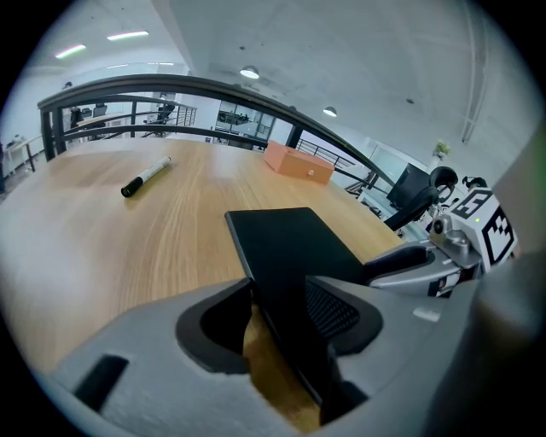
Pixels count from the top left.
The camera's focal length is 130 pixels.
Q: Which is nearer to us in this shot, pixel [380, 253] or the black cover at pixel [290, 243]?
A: The black cover at pixel [290, 243]
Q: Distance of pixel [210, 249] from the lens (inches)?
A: About 4.8 in
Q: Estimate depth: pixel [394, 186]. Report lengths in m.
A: About 1.096 m
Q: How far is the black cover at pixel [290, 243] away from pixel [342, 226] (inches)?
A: About 7.3 in
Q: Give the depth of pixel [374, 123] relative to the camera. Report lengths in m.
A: About 3.288 m
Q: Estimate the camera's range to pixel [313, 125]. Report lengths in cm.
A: About 67.1 cm
